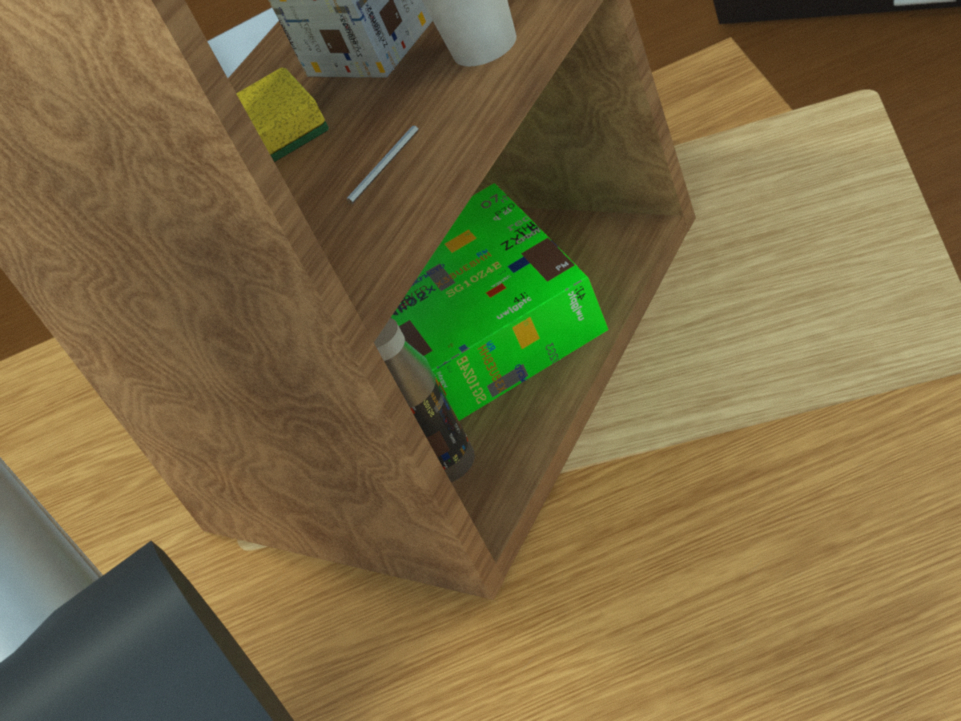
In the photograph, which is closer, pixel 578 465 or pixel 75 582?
pixel 75 582

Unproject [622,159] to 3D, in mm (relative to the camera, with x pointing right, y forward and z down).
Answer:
(116, 1109, -163)

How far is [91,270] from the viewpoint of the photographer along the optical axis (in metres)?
0.842

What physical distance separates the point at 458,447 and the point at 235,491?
0.166 metres

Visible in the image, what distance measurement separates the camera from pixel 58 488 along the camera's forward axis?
3.892 feet

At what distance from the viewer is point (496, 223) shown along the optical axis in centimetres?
110.8

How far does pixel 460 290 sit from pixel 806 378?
0.273m

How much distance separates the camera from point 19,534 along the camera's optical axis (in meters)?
0.456

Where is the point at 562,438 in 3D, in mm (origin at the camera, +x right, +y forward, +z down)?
(60, 995, 57)

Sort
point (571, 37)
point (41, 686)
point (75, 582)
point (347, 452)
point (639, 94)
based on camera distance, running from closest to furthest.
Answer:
point (41, 686) → point (75, 582) → point (347, 452) → point (571, 37) → point (639, 94)

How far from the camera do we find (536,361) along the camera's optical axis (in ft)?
3.427

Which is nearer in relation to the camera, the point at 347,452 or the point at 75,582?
the point at 75,582

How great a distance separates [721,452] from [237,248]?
0.392 m

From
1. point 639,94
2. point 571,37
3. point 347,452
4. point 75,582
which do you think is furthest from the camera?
point 639,94

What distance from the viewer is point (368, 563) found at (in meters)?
0.983

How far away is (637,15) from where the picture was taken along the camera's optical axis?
9.473 ft

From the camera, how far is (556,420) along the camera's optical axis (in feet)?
3.314

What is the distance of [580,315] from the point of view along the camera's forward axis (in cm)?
103.8

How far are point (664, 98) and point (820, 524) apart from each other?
0.537m

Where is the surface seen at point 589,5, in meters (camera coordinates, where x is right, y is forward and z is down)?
(0.076, 0.959, -0.250)

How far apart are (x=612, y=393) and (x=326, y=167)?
28.4 cm

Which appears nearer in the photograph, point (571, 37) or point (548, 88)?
point (571, 37)

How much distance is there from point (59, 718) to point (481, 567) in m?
0.547
